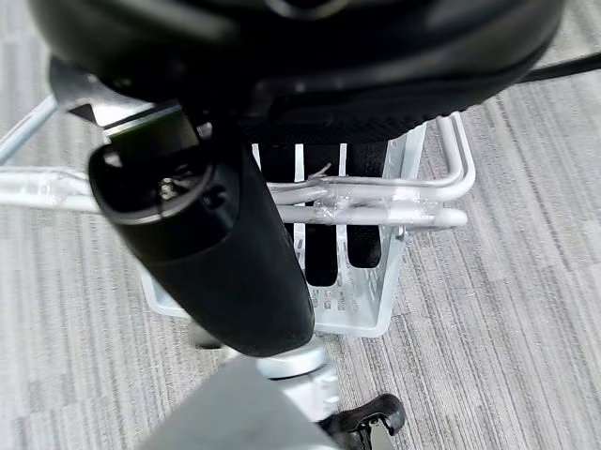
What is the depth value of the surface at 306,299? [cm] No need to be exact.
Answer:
About 9 centimetres
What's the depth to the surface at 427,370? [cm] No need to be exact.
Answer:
About 56 centimetres
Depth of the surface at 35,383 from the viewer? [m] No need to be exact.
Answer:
About 0.61 metres
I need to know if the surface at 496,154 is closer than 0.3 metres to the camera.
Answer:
No
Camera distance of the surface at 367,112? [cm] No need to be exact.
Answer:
About 6 centimetres
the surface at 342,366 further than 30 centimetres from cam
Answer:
Yes
